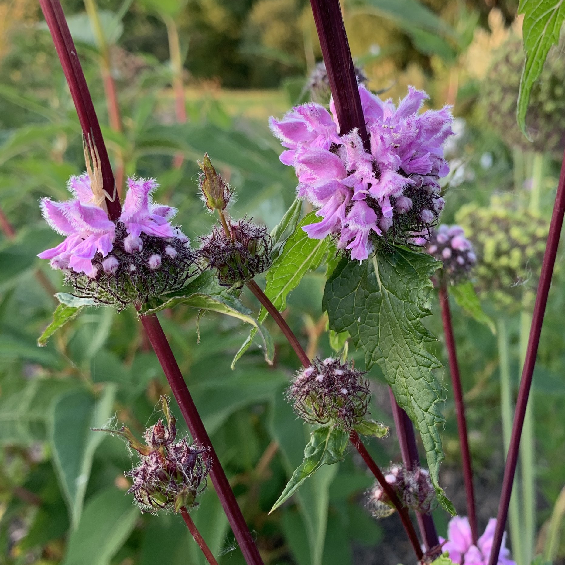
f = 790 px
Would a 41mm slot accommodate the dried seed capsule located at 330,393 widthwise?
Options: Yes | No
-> Yes
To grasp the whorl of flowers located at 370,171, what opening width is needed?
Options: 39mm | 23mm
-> 39mm
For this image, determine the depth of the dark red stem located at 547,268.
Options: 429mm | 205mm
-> 205mm
